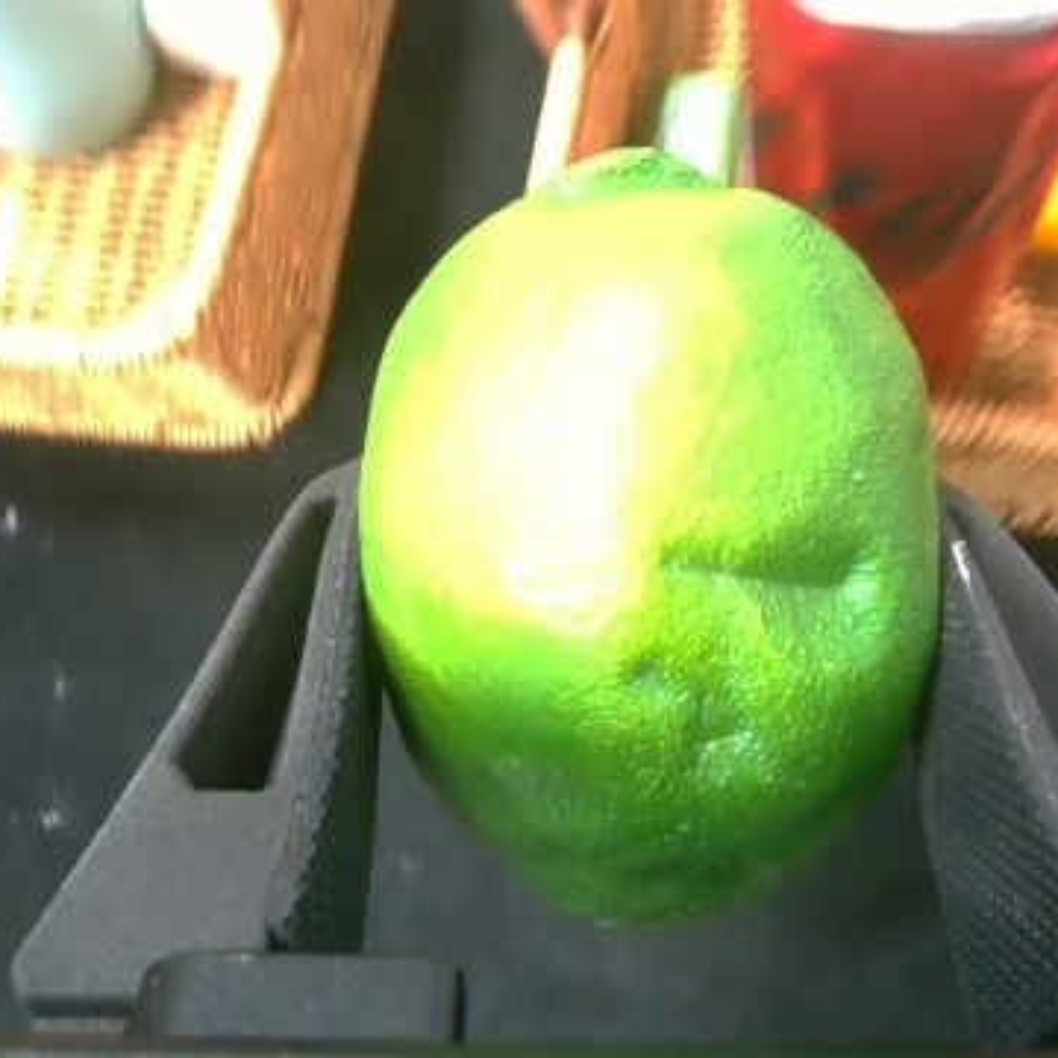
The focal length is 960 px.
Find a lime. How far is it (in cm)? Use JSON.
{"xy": [653, 530], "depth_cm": 8.6}
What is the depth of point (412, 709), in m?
0.106
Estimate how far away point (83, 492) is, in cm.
28.8
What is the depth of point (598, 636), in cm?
8.7
